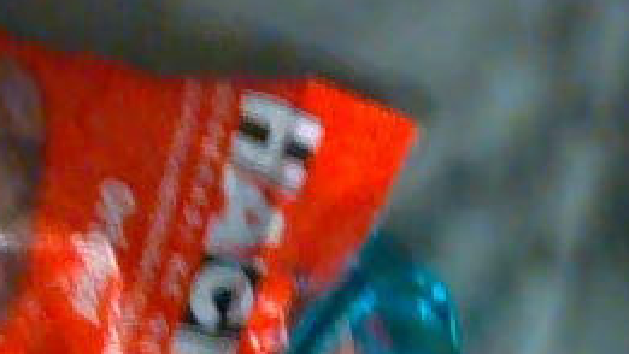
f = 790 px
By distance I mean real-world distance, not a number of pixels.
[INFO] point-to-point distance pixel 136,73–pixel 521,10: 9.2 centimetres
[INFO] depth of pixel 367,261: 18.8 centimetres
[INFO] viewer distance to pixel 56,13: 19.5 centimetres
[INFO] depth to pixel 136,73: 17.8 centimetres
